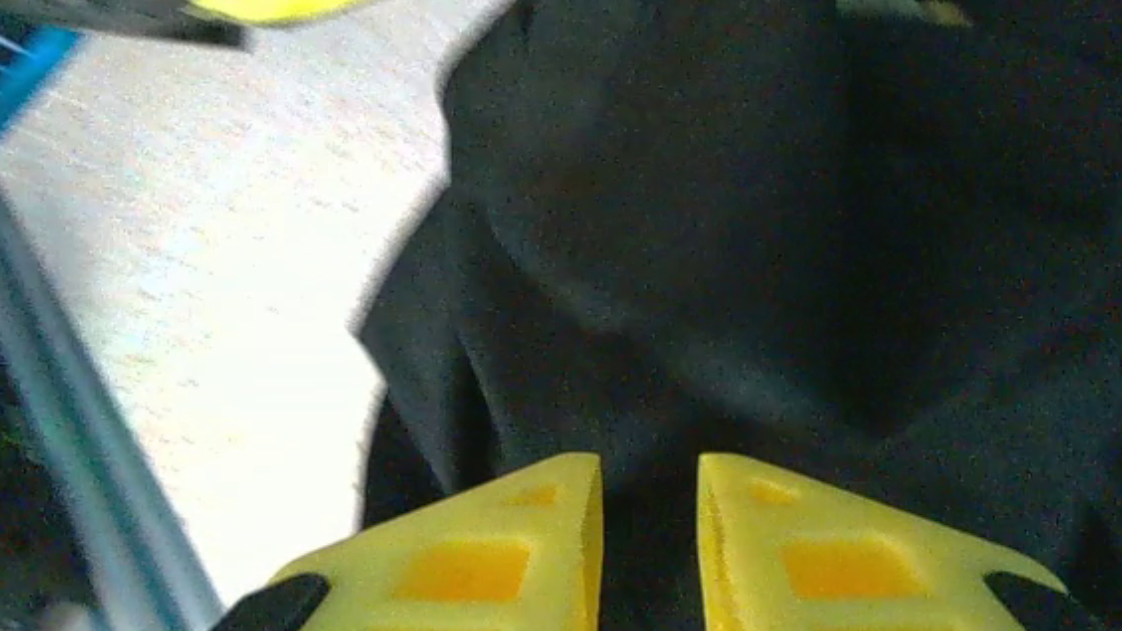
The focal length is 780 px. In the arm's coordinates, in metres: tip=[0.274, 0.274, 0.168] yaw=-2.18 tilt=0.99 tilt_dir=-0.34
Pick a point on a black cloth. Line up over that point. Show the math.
Black cloth: pixel (937, 269)
Going straight down, the gripper lands at: (857, 557)
Error right in the image ~ 0.036 m
Error up in the image ~ 0.055 m
Image right, in the arm's axes = (cos(yaw), sin(yaw)) = (cos(-2.18), sin(-2.18)) = (-0.572, -0.820)
Image up, in the arm's axes = (-sin(yaw), cos(yaw)) = (0.820, -0.572)
Move = error right * image right + error up * image up = 0.036 * (-0.572, -0.820) + 0.055 * (0.820, -0.572) = (0.025, -0.061) m
Target = tip + move = (0.274, 0.274) + (0.025, -0.061) = (0.299, 0.213) m
Length of the move = sqrt(0.025**2 + (-0.061)**2) = 0.066 m
Lined up before moving (within 0.02 m)? 0.066 >= 0.02, so no
